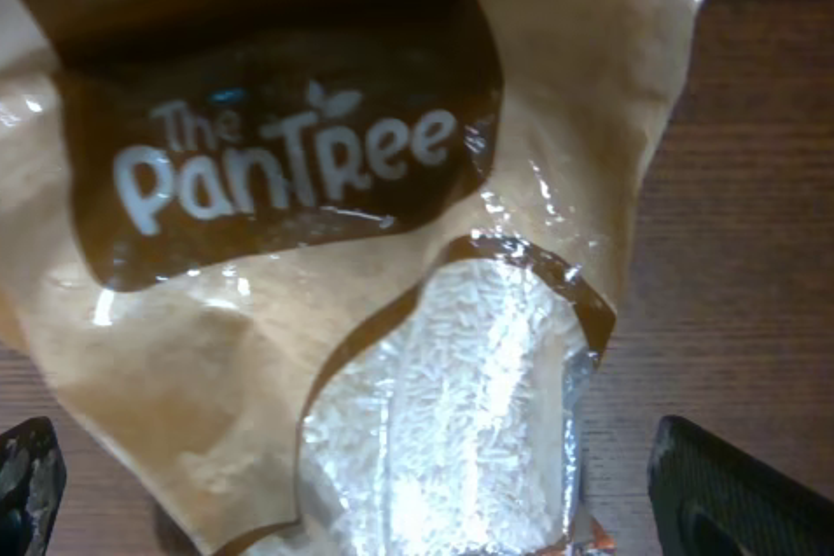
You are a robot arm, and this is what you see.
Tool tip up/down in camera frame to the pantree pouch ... Up.
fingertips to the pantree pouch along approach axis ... 12 mm.
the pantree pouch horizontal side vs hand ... Left.
